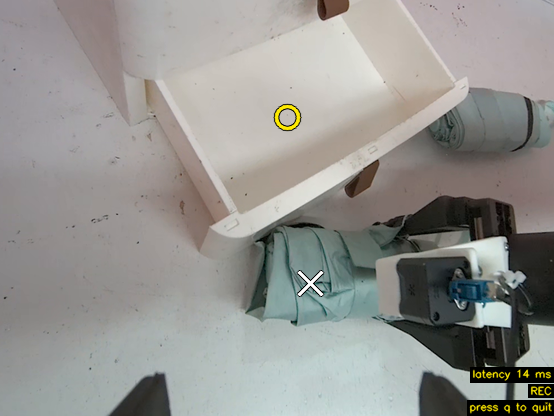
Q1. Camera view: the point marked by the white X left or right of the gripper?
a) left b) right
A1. b

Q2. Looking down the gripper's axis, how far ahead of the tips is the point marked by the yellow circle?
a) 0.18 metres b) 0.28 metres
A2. b

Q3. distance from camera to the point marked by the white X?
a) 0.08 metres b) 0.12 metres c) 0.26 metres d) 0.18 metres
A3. c

